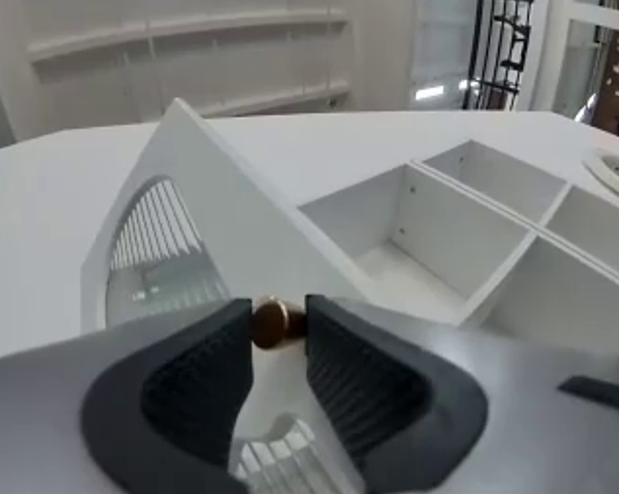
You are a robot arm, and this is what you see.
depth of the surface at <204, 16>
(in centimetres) 303.5 centimetres
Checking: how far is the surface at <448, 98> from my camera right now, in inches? 221.5 inches
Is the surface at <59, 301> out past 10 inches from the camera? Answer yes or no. Yes
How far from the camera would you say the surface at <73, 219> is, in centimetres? 82.2 centimetres
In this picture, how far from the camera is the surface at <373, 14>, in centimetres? 405.6 centimetres
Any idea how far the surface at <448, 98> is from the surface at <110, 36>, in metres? 6.467 metres
